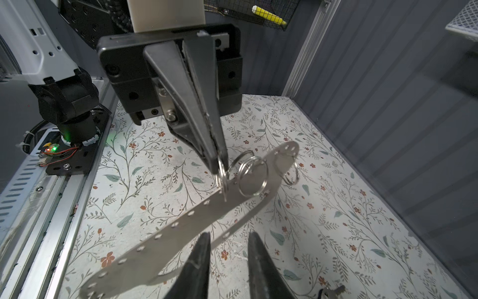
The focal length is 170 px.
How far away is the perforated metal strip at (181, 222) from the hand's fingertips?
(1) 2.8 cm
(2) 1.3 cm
1
